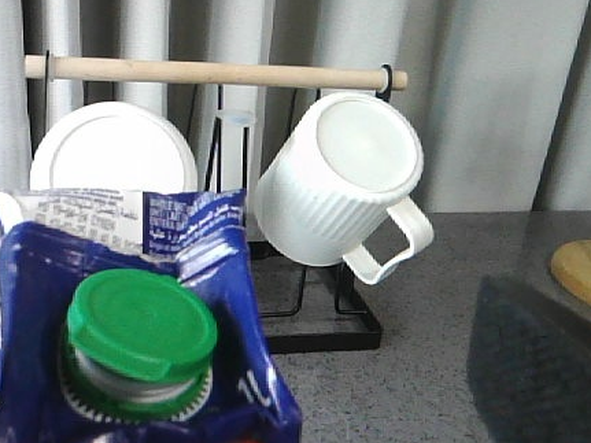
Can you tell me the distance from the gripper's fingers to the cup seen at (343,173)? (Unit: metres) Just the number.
0.267

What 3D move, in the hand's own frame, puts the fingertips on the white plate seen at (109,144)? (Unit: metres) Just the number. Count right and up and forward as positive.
[-0.062, -0.041, 0.237]

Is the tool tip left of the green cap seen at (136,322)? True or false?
False

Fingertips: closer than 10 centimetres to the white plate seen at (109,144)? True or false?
False

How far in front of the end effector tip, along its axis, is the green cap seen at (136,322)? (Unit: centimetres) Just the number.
1.6

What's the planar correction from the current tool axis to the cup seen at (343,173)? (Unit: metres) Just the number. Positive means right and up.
[0.064, -0.064]

